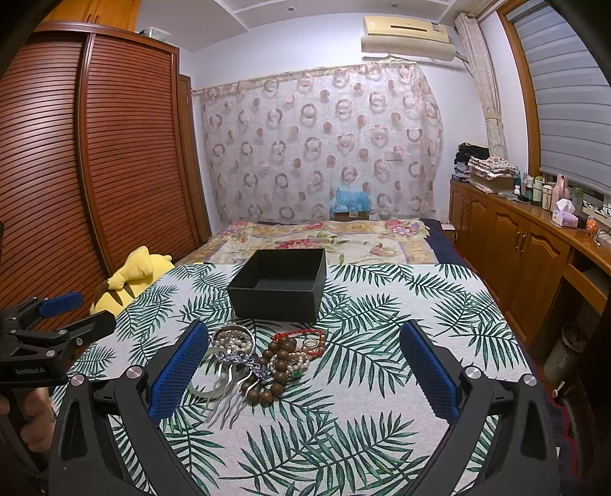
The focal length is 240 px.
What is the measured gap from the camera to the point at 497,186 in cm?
116.9

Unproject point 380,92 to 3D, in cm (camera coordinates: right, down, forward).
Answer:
(68.1, -146.8, 163.3)

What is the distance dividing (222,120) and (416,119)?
1851 mm

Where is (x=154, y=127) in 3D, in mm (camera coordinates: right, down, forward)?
(-834, -725, 965)

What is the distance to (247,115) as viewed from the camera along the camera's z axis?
1917mm

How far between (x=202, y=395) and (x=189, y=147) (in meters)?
2.33

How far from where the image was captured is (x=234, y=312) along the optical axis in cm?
34.5

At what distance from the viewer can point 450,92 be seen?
145.7 cm

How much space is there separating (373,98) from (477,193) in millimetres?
1198

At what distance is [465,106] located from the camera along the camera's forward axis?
4.820 feet

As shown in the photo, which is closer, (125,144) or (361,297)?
(361,297)

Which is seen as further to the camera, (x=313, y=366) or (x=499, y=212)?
(x=499, y=212)

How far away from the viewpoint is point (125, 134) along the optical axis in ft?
2.53

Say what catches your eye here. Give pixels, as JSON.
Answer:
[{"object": "box", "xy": [281, 284]}]

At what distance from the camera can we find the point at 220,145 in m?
2.07

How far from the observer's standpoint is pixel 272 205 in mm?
2266

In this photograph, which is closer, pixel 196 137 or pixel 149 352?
pixel 149 352

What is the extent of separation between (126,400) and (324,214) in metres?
2.24
